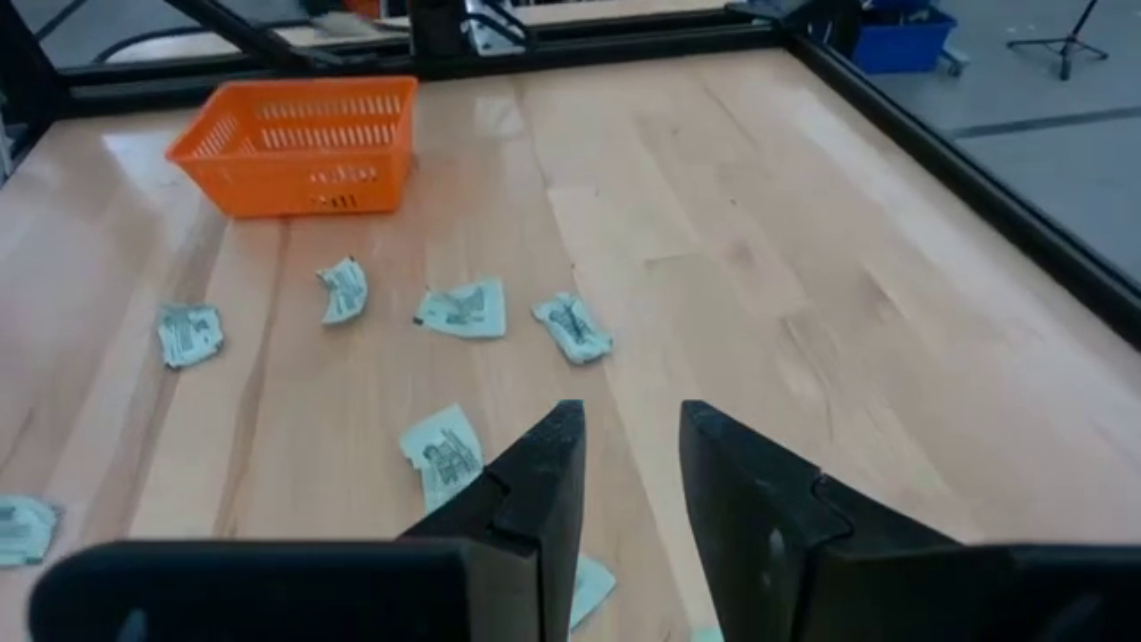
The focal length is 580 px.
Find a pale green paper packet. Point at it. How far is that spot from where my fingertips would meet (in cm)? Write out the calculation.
Where the fingertips would meet: pixel (631, 426), depth ≈ 10.9 cm
Pale green paper packet: pixel (466, 311), depth ≈ 34.5 cm
Forward = object depth − fingertip depth = 34.5 − 10.9 = 23.6 cm
Right of the fingertips ≈ -7.6 cm
Down from the fingertips ≈ -2.9 cm
Total distance = √(forward² + right² + down²) = √(23.6² + (-7.6)² + (-2.9)²) = 25.0 cm
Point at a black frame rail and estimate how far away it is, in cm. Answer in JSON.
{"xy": [100, 90], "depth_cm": 52.7}
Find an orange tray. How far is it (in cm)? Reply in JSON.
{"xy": [318, 122], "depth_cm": 46.3}
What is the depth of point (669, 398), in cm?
30.8
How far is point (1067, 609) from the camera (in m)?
0.036
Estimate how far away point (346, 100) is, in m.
0.454
